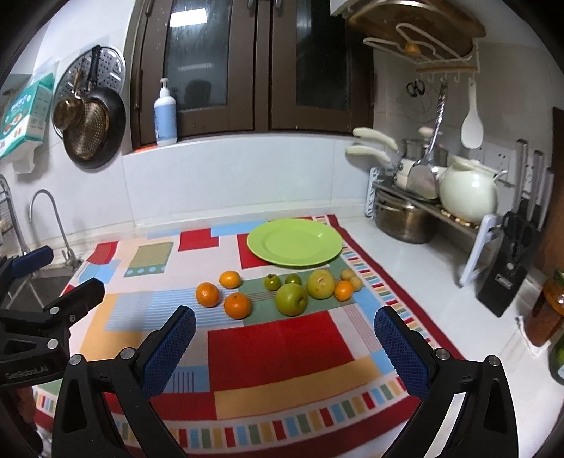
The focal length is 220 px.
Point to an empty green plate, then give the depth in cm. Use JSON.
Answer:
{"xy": [294, 241], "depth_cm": 52.2}

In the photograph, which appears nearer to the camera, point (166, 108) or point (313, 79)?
point (166, 108)

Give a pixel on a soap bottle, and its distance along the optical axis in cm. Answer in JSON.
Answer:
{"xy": [165, 116], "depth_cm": 41.7}

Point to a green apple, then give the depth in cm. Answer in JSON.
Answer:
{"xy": [291, 299], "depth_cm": 30.4}

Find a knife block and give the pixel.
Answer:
(508, 278)

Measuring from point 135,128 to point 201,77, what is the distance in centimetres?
23.7

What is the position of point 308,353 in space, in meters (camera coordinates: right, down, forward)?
(0.031, 0.148, 0.261)

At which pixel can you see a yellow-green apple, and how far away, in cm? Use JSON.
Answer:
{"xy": [320, 283], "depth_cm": 33.4}

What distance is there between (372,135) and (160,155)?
555 millimetres

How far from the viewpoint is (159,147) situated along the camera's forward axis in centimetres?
45.1

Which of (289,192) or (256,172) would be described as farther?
(289,192)

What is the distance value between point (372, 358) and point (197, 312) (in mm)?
272

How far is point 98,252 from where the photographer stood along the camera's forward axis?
0.447 meters

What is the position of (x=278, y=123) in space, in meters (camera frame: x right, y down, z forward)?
(-0.020, -0.343, 0.560)

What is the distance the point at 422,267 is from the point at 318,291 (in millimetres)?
285

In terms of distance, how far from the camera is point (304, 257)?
0.461 meters

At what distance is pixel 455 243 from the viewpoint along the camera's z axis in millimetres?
527

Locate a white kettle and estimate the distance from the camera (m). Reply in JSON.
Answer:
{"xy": [467, 193], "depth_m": 0.312}

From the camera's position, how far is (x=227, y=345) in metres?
0.269

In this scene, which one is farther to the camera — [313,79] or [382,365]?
[313,79]

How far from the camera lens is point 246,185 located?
564 mm

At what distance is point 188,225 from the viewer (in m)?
0.550

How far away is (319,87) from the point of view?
1.760 ft
